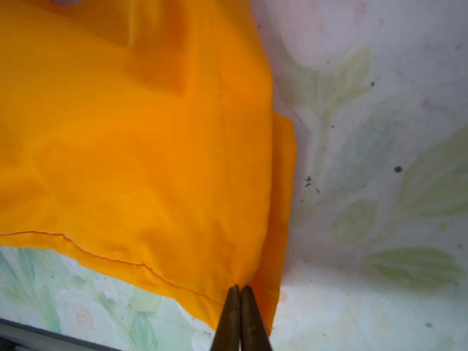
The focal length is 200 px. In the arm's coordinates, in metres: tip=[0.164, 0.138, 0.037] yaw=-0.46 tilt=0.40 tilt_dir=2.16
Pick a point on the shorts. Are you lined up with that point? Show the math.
Shorts: at (116, 137)
Going straight down, the gripper lands at: (245, 279)
Gap right in the picture ≈ -0.081 m
Gap up in the picture ≈ 0.069 m
Picture right, in the arm's axes = (cos(yaw), sin(yaw)) = (cos(-0.46), sin(-0.46)) = (0.896, -0.444)
Picture up, in the arm's axes = (-sin(yaw), cos(yaw)) = (0.444, 0.896)
Move = gap right * picture right + gap up * picture up = -0.081 * (0.896, -0.444) + 0.069 * (0.444, 0.896) = (-0.042, 0.098) m
New position = tip + move = (0.164, 0.138) + (-0.042, 0.098) = (0.122, 0.236) m
Distance to move = sqrt((-0.042)^2 + 0.098^2) = 0.107 m
Lined up (within 0.02 m)? 0.107 >= 0.02, so no
